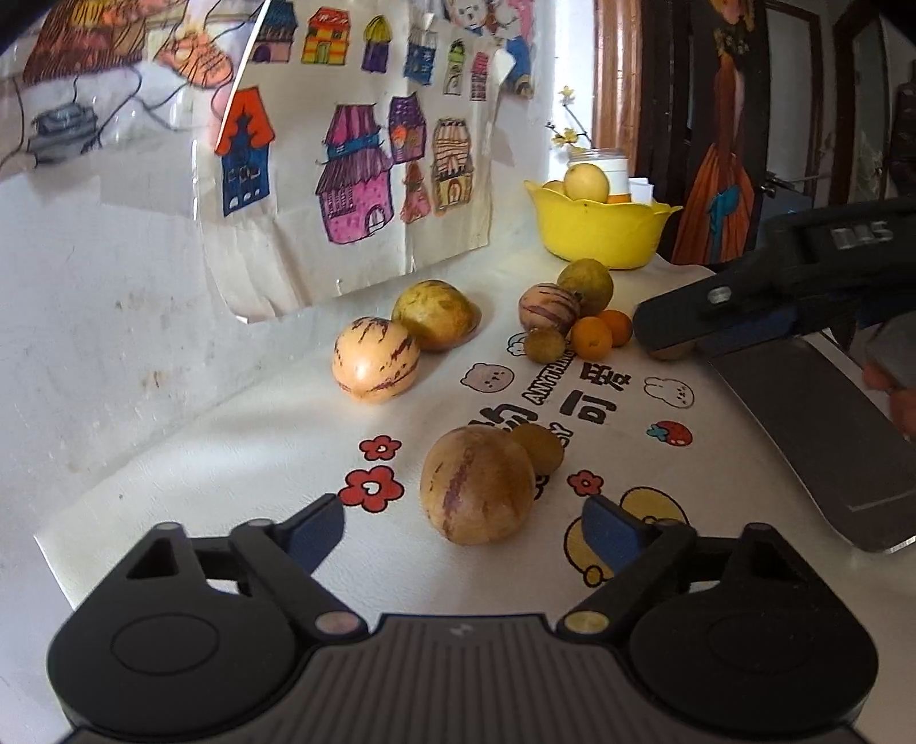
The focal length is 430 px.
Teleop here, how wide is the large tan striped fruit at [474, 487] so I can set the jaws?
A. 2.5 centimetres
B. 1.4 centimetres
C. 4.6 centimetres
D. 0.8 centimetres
C. 4.6 centimetres

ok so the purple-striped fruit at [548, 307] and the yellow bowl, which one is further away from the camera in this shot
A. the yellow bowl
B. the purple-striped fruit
A. the yellow bowl

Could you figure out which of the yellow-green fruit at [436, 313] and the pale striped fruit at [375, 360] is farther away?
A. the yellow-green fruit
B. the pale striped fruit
A. the yellow-green fruit

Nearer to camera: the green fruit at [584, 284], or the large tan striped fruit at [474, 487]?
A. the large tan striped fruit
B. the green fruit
A. the large tan striped fruit

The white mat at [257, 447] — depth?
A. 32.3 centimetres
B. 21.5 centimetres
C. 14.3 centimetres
B. 21.5 centimetres

